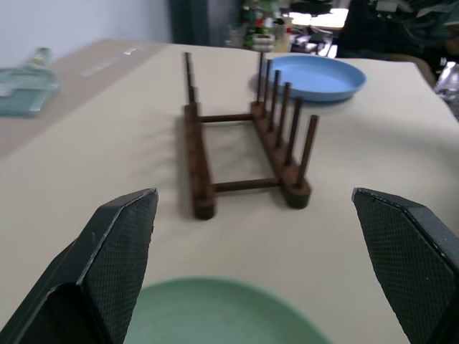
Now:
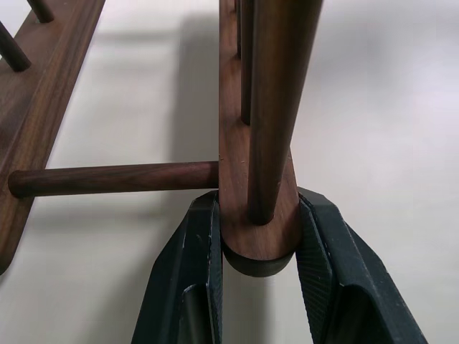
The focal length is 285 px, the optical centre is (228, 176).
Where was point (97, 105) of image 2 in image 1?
[222, 161]
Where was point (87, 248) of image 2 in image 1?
[231, 213]
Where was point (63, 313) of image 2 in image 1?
[226, 233]
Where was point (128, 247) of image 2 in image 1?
[248, 215]
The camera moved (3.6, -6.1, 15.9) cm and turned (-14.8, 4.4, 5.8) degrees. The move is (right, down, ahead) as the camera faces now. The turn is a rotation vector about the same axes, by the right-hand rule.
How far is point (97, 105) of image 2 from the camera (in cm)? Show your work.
Match in image 1: (222, 161)
Lens distortion: small
With the camera's turn undone = (222, 161) rotated by (14.8, -4.4, -5.8) degrees = (194, 86)
Shift in x = 194 − 97 = 97 px
Pixels from centre = 194 − 228 = -34 px
Depth = (focal length × move right − pixels from centre × move ahead) ÷ shift = (285 × 3.6 − (-34) × 15.9) ÷ 97 = (1026 − (-540.6)) ÷ 97 = 1566.6 ÷ 97 = 16.2 cm
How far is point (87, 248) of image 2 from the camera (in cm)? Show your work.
Match in image 1: (231, 213)
Lens distortion: small
With the camera's turn undone = (231, 213) rotated by (14.8, -4.4, -5.8) degrees = (209, 140)
Shift in x = 209 − 87 = 122 px
Pixels from centre = 209 − 228 = -19 px
Depth = (focal length × move right − pixels from centre × move ahead) ÷ shift = (285 × 3.6 − (-19) × 15.9) ÷ 122 = (1026 − (-302.1)) ÷ 122 = 1328.1 ÷ 122 = 10.9 cm
